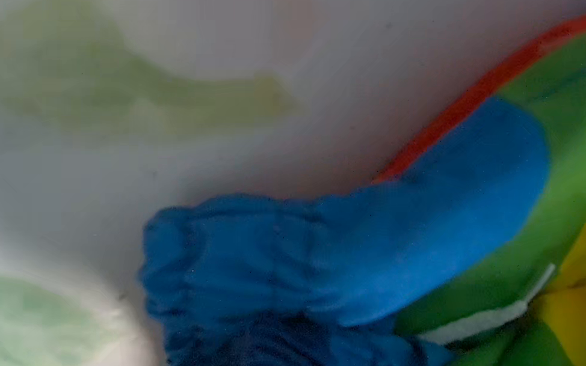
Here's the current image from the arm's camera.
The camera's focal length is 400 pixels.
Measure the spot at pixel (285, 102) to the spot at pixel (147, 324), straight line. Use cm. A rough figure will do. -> ~5 cm
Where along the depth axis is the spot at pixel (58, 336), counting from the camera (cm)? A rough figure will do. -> Close to 8 cm.
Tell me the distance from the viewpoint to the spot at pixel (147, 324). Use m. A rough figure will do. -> The depth is 0.09 m.
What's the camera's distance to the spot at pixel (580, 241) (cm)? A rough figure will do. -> Its depth is about 9 cm.
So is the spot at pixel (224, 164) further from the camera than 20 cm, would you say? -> No.
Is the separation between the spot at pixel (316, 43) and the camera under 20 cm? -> Yes.
